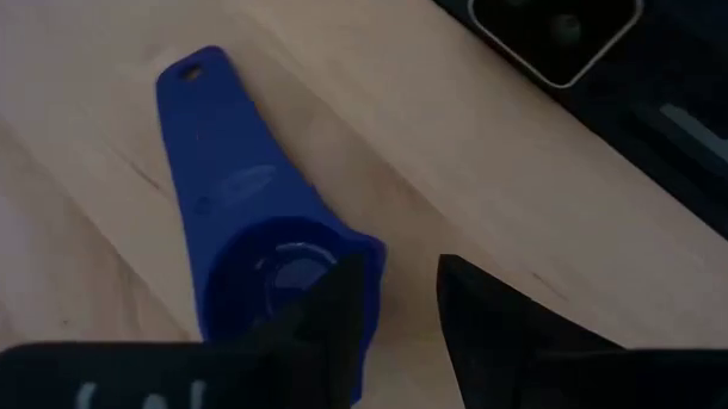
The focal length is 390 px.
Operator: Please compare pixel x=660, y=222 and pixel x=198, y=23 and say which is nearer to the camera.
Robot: Pixel x=660, y=222 is closest.
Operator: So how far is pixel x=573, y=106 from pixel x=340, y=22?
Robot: Around 96 millimetres, point to point.
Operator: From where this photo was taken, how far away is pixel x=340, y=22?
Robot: About 158 millimetres from the camera.
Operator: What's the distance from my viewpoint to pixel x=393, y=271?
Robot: Roughly 139 millimetres from the viewpoint.
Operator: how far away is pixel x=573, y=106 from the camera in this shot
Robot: I'd estimate 137 millimetres.
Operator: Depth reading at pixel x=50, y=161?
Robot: The camera is 160 millimetres from pixel x=50, y=161.
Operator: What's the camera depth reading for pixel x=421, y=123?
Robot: Looks like 147 millimetres.
